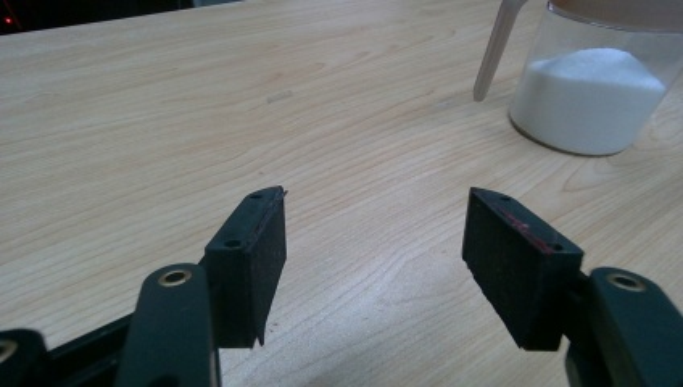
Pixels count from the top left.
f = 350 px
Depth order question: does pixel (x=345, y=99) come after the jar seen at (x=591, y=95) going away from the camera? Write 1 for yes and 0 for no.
1

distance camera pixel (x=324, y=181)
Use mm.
About 201 mm.

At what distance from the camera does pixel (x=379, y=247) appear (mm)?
About 167 mm.

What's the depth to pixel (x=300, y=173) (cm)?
About 20.6 cm.

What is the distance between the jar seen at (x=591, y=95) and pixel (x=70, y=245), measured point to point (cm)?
About 28.6 cm.

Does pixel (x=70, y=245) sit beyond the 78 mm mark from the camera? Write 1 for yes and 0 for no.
1

